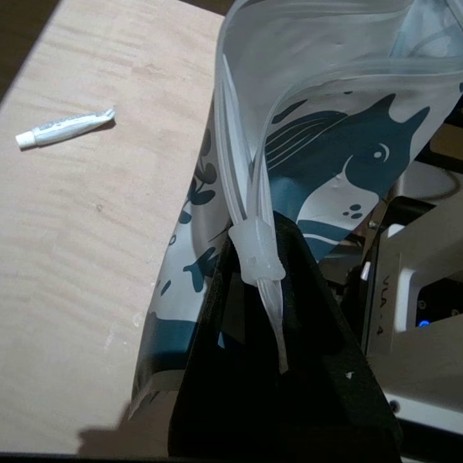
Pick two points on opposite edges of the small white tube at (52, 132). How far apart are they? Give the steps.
Real size ≈ 7.3 cm
Opposite edges: (16, 144), (114, 113)
Size in pixels = √((114 − 16)² + (144 − 113)²) = 103 px
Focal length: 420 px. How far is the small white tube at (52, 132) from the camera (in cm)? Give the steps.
Distance from the camera = focal length × real size / size in pixels = 420 × 7.3 / 103 = 29.8 cm
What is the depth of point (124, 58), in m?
0.347
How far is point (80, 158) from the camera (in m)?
0.310
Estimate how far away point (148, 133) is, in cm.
32.8
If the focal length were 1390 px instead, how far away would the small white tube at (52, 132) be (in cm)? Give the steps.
Distance from the camera = focal length × real size / size in pixels = 1390 × 7.3 / 103 = 98.5 cm
